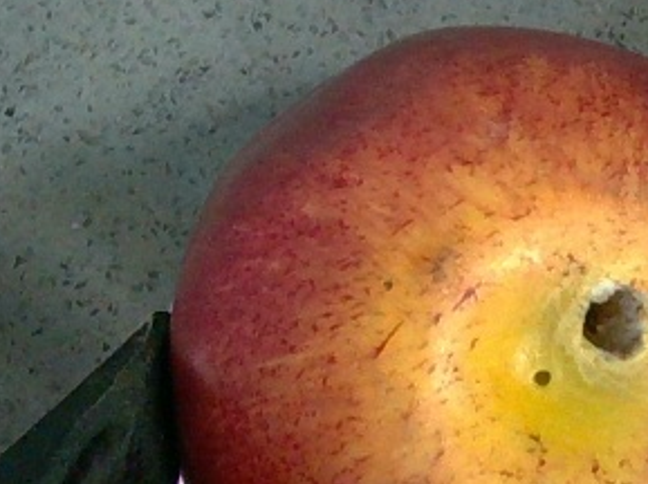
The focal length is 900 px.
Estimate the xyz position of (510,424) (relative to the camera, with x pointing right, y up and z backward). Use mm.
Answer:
(16, -15, -75)

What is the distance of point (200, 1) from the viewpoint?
0.222m

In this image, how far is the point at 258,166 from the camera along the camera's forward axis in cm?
8.9

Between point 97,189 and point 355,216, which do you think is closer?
point 355,216

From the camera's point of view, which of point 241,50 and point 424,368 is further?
point 241,50

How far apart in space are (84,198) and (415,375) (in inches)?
5.63

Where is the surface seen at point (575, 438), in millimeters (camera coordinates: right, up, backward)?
(21, -16, -75)

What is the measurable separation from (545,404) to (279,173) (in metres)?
0.032

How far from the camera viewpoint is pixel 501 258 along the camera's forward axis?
3.01 inches

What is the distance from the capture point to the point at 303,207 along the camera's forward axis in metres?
0.082

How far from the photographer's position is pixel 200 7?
22.2cm

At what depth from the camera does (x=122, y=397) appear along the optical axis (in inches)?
3.41

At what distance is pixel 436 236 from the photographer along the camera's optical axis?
7.8 cm

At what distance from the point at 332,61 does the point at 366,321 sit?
0.148 m

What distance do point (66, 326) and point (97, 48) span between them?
68 millimetres

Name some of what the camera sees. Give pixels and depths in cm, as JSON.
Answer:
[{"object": "apple", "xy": [523, 361], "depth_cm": 7.6}]

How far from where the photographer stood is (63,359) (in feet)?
0.626

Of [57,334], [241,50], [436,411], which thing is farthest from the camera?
[241,50]
